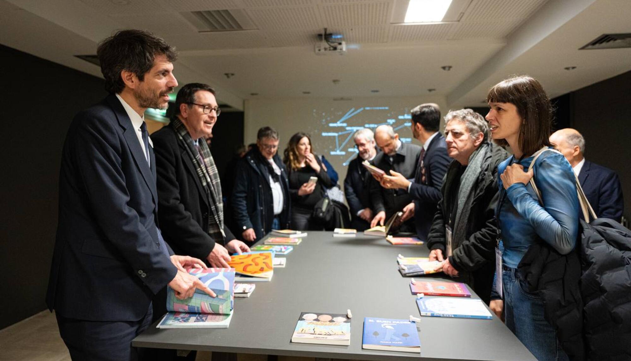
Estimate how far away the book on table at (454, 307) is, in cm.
144.2
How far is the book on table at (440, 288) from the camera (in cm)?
164.2
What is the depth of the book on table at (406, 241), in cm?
266.8
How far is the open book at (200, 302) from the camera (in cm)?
135.6
